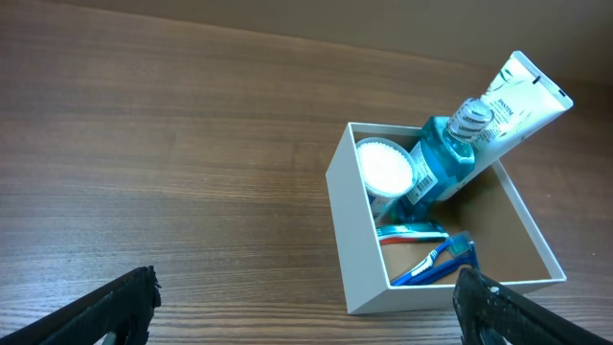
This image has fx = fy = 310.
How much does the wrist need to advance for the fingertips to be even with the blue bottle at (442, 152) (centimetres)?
Approx. 23.0 centimetres.

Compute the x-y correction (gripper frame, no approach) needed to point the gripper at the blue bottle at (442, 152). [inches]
5.6 inches to the right, 2.0 inches down.

